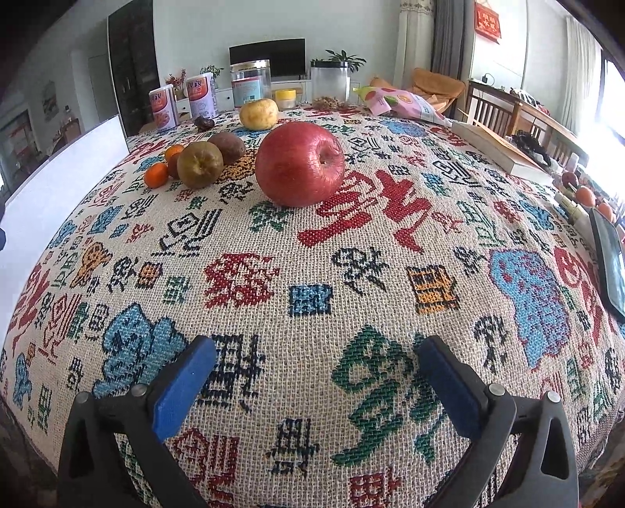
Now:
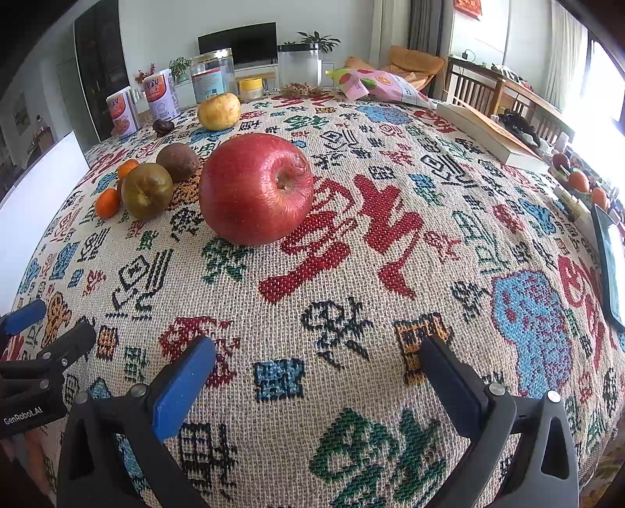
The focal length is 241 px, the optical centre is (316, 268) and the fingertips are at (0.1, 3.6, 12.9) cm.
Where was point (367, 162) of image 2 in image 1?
[387, 162]
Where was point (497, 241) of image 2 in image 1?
[496, 226]
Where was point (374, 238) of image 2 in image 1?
[391, 212]
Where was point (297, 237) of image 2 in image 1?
[329, 206]
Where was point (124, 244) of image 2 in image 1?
[173, 205]
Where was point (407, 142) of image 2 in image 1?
[422, 150]
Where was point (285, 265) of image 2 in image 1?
[319, 223]
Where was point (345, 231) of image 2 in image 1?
[368, 205]
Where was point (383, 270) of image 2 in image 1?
[398, 233]
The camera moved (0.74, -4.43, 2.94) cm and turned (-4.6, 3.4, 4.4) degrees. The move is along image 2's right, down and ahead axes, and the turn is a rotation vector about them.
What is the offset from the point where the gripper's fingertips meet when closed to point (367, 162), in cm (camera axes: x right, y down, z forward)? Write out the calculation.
In image 1: (387, 162)
Lens distortion: too large to triangulate
Depth ≈ 21.0 cm
Right of the camera ≈ 4.9 cm
Down from the camera ≈ -10.1 cm
Offset = (right, down, depth) - fingertips = (4.9, -10.1, 21.0) - (0.1, 3.6, 12.9) = (4.8, -13.7, 8.1) cm
Between the fingers? no
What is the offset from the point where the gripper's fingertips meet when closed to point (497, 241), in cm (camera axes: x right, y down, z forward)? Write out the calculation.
In image 1: (496, 226)
Lens distortion: too large to triangulate
Depth ≈ 15.5 cm
Right of the camera ≈ 14.9 cm
Down from the camera ≈ -2.2 cm
Offset = (right, down, depth) - fingertips = (14.9, -2.2, 15.5) - (0.1, 3.6, 12.9) = (14.8, -5.8, 2.6) cm
Between the fingers? no
